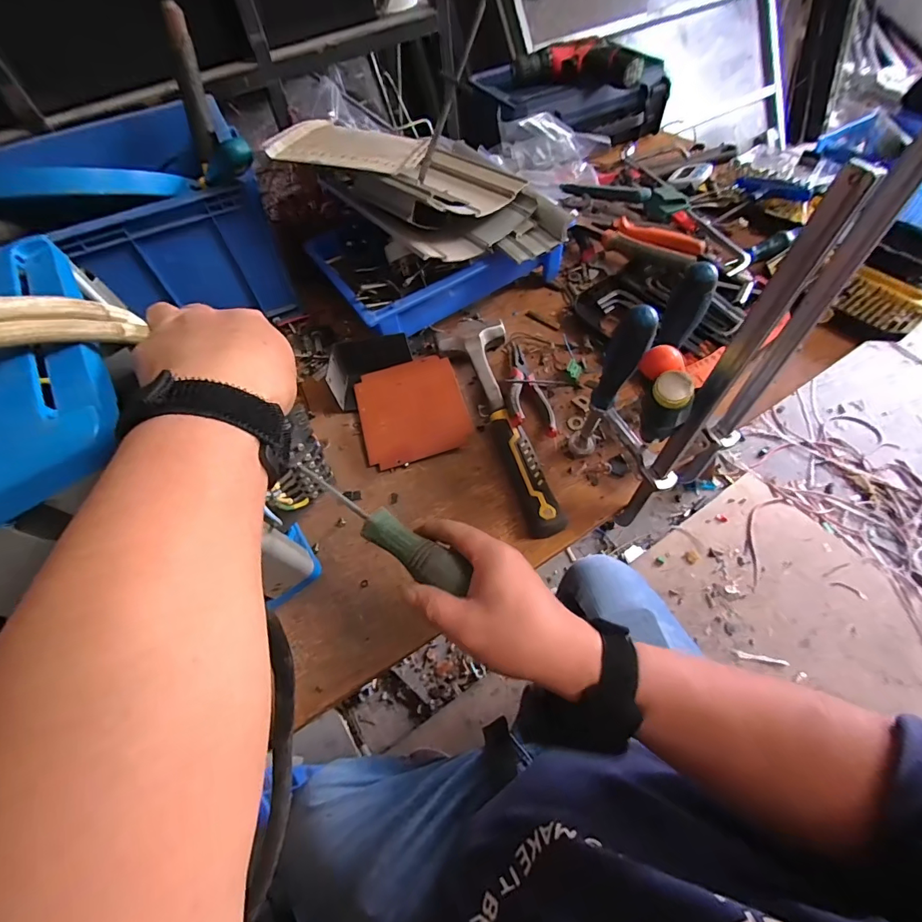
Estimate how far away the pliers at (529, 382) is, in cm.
53.0
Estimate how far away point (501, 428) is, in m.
0.480
